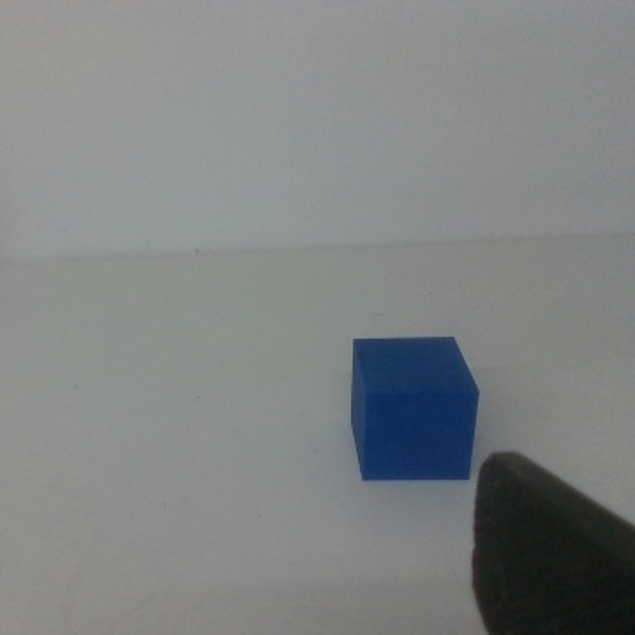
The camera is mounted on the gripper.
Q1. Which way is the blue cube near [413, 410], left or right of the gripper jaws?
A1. right

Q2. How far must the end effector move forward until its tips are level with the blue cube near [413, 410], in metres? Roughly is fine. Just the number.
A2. 0.23

